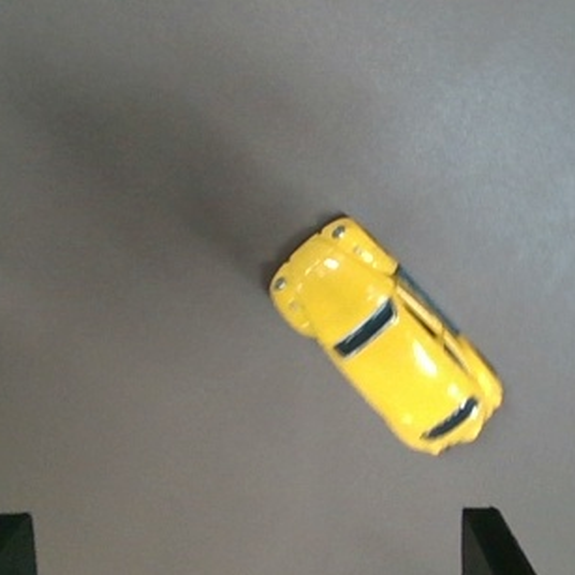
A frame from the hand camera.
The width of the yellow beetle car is 0.044 m.
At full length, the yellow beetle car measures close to 0.103 m.
